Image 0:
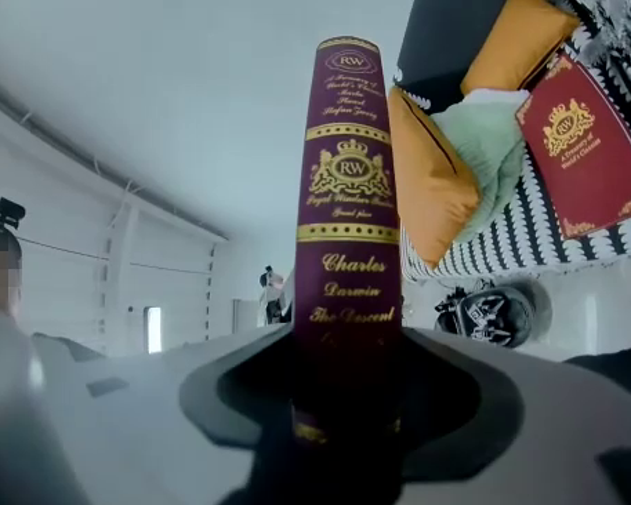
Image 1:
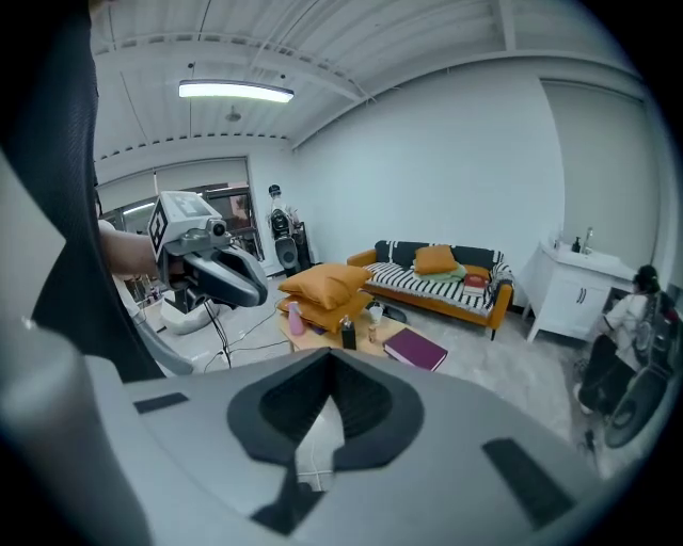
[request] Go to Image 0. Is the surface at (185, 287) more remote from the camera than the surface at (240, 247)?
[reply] no
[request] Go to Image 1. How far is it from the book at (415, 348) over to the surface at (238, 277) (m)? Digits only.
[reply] 0.70
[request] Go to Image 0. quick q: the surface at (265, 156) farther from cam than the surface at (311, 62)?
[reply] yes
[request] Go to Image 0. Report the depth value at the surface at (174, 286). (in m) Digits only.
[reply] 2.67
